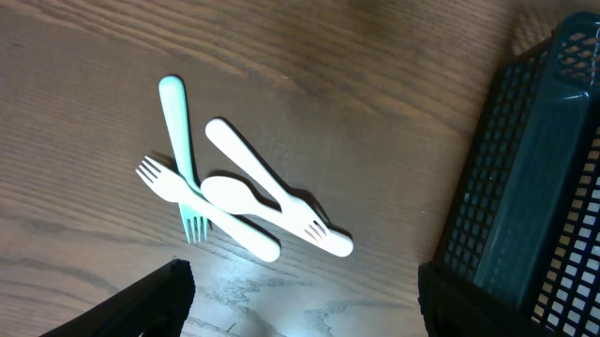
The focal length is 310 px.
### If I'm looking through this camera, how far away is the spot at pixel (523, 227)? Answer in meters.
Approximately 0.308 m.

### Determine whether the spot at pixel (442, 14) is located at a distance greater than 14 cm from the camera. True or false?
true

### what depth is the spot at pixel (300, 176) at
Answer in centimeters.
The depth is 30.4 cm.

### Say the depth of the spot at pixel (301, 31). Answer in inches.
Approximately 11.6 in.

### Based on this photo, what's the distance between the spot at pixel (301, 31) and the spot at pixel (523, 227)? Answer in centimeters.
Looks like 29.9 cm.

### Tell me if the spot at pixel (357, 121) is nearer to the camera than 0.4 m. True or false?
true

